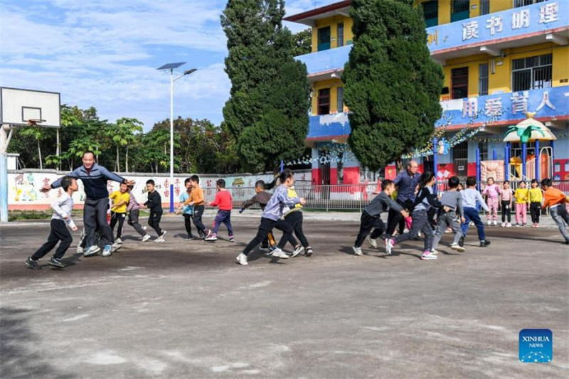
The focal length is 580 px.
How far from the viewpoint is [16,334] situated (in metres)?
5.36

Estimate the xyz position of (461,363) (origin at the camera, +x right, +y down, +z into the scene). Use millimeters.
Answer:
(1353, 1328, 4473)

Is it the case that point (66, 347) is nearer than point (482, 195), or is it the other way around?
point (66, 347)

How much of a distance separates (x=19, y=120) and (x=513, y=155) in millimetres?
23840

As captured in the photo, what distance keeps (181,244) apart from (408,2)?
19273mm

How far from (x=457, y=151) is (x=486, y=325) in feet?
88.2

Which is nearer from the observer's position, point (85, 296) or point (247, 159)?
point (85, 296)

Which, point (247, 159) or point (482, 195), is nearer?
point (482, 195)

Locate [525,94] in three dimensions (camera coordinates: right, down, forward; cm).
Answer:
(1126, -441, 2725)

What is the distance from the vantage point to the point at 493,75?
96.9ft

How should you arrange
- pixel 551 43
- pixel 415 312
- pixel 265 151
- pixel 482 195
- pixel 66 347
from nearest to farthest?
pixel 66 347
pixel 415 312
pixel 482 195
pixel 551 43
pixel 265 151

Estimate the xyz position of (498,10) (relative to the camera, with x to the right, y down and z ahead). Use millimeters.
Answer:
(10636, -8919, 29078)

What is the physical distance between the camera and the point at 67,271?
31.9 ft

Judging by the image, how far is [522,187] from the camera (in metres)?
23.6

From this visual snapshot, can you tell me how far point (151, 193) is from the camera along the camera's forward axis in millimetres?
15188

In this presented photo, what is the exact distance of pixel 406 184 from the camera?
13.2 m

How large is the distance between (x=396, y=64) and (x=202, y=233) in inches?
608

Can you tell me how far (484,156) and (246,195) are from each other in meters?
15.6

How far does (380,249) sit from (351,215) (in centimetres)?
1404

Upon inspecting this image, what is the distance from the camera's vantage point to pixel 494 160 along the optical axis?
27219 millimetres

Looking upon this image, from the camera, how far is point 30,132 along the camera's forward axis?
45750mm

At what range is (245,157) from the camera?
34.6 metres

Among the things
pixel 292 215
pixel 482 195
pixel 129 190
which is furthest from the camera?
pixel 482 195
